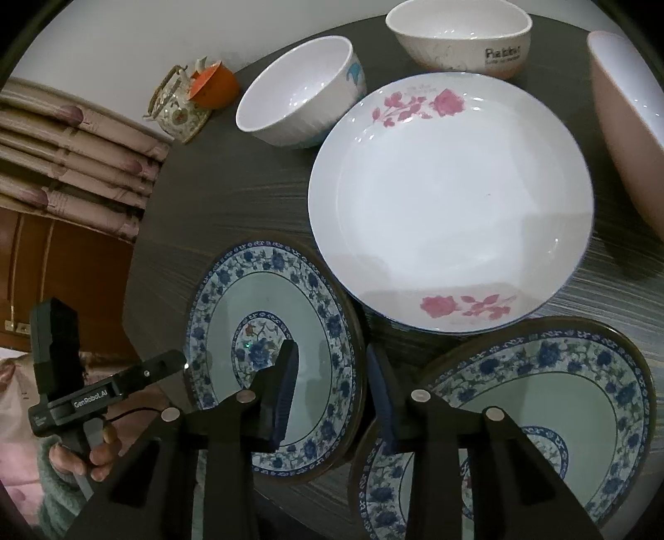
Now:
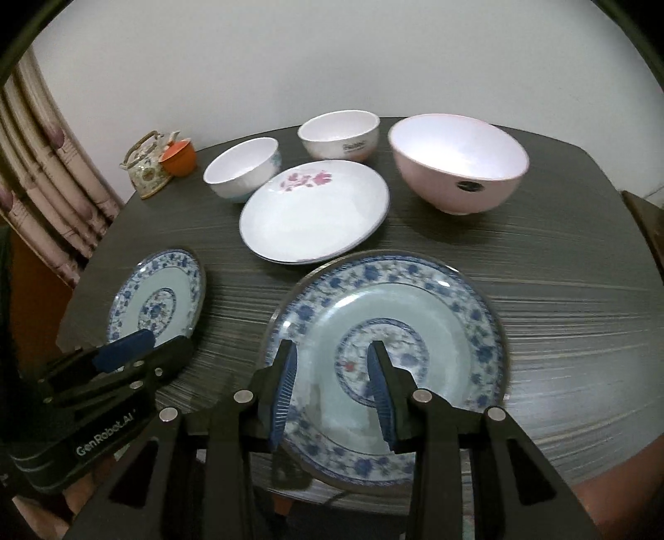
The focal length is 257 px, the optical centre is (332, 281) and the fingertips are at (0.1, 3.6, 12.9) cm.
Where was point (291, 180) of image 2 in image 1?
[391, 106]
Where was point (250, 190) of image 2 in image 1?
[319, 130]
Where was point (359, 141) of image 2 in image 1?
[510, 46]
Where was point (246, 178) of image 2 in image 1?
[307, 113]
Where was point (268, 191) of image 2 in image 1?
[352, 129]
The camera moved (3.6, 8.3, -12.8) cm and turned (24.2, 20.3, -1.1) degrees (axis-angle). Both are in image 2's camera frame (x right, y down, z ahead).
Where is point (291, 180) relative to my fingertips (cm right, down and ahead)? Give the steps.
In image 1: (391, 106)
Lens distortion: too large to triangulate
Depth by eye ~ 32.0 cm
Right of the camera ~ -5.4 cm
Down from the camera ~ -13.3 cm
Offset = (right, down, depth) - fingertips = (-5.4, -13.3, 32.0) - (0.1, 3.6, 12.9) = (-5.5, -16.9, 19.1) cm
Between the fingers? no
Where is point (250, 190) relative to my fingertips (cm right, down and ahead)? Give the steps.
In image 1: (319, 130)
Lens distortion: large, but it has little effect on this depth
Without the rotation = (319, 130) rotated by (-24.2, -20.3, 1.1) degrees = (231, 247)
Shift in y = 247 - 190 = 57 px
Pixels from centre = 247 - 281 = -34 px
Depth = (focal length * move down - pixels from centre * move ahead) / shift = (257 * 8.3 - (-34) * (-12.8)) / 57 = (2133.1 - 435.2) / 57 = 1697.9 / 57 = 29.8 cm
Right of the camera ~ -10.3 cm
Down from the camera ~ -11.4 cm
Offset = (right, down, depth) - fingertips = (-10.3, -11.4, 29.8) - (0.1, 3.6, 12.9) = (-10.4, -15.0, 16.9) cm
Between the fingers? no
